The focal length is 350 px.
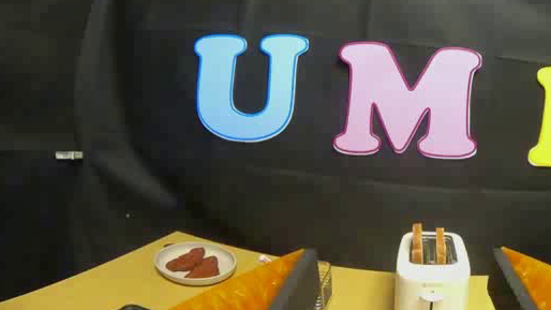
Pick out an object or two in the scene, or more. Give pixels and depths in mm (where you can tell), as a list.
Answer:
- white toaster (431,286): 463 mm
- small plate (194,263): 812 mm
- small cup (324,286)

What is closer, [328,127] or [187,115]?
[328,127]

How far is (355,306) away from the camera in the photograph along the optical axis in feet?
2.01

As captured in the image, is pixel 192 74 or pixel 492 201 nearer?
pixel 492 201

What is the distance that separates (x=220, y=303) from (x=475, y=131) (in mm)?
791

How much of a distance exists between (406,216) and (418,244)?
0.886ft

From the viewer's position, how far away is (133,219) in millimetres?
1163

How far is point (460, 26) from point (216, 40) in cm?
65.5

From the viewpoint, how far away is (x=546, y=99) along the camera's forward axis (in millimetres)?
654

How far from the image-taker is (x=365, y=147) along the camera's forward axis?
32.25 inches

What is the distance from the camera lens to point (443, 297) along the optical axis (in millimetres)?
454

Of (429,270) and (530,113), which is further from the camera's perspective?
(530,113)

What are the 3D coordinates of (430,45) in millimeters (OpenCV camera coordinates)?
(359, -301, 739)

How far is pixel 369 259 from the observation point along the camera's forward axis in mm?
859

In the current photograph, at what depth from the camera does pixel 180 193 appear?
3.536 feet

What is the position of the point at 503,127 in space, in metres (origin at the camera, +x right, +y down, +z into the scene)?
(0.532, -0.067, 0.701)

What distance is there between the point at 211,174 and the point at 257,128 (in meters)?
0.21

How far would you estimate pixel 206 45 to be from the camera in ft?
3.09
